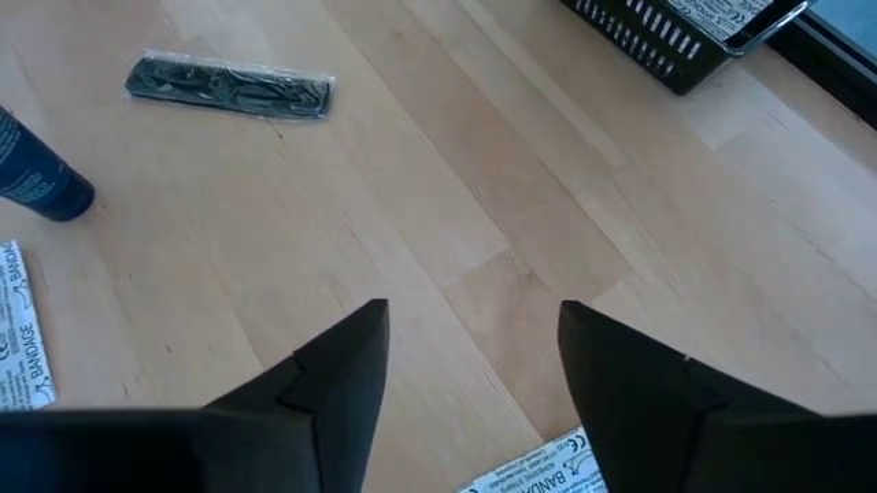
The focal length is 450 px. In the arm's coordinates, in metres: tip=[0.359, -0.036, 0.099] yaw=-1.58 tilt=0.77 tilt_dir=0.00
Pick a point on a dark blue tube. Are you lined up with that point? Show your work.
Dark blue tube: at (44, 185)
Where the gripper would land, going straight down: (459, 379)
Error right in the image ≈ -0.205 m
Error up in the image ≈ 0.087 m
Image right, in the arm's axes = (cos(yaw), sin(yaw)) = (cos(-1.58), sin(-1.58)) = (-0.009, -1.000)
Image up, in the arm's axes = (-sin(yaw), cos(yaw)) = (1.000, -0.009)
Move = error right × image right + error up × image up = -0.205 × (-0.009, -1.000) + 0.087 × (1.000, -0.009) = (0.089, 0.204) m
Target = tip + move = (0.359, -0.036) + (0.089, 0.204) = (0.448, 0.168) m
Length of the move = √(0.089² + 0.204²) = 0.223 m
Lined up (within 0.02 m)? 0.223 ≥ 0.02, so no
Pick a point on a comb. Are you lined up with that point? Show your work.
Comb: at (256, 89)
Where the gripper would land, going straight down: (459, 379)
Error right in the image ≈ -0.124 m
Error up in the image ≈ 0.173 m
Image right, in the arm's axes = (cos(yaw), sin(yaw)) = (cos(-1.58), sin(-1.58)) = (-0.009, -1.000)
Image up, in the arm's axes = (-sin(yaw), cos(yaw)) = (1.000, -0.009)
Move = error right × image right + error up × image up = -0.124 × (-0.009, -1.000) + 0.173 × (1.000, -0.009) = (0.174, 0.122) m
Target = tip + move = (0.359, -0.036) + (0.174, 0.122) = (0.533, 0.086) m
Length of the move = √(0.174² + 0.122²) = 0.213 m
Lined up (within 0.02 m)? 0.213 ≥ 0.02, so no
